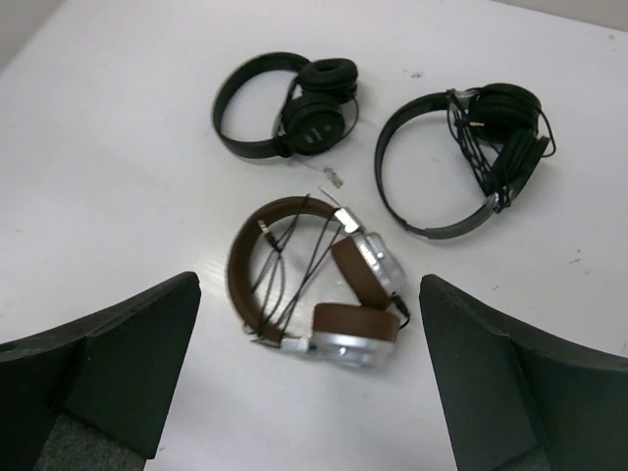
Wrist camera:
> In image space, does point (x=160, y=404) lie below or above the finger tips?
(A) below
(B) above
(A) below
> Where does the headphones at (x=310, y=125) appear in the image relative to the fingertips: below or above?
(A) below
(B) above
(B) above
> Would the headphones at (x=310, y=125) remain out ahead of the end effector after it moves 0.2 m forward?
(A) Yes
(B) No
(A) Yes
